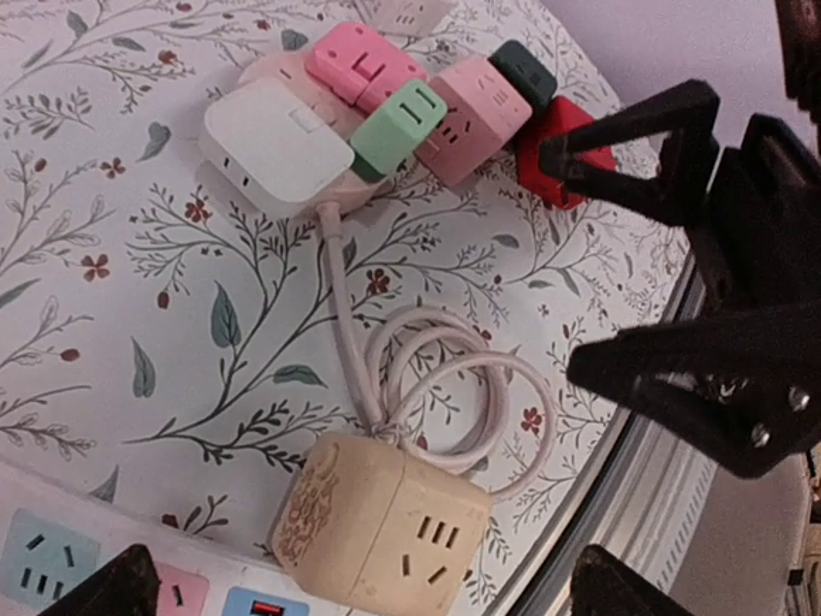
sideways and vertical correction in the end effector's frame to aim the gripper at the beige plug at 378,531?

right 0.4 centimeters, then down 3.1 centimeters

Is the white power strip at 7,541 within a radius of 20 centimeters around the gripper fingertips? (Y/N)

Y

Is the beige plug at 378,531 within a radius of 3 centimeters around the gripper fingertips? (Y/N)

N

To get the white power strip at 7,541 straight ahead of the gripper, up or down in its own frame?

down

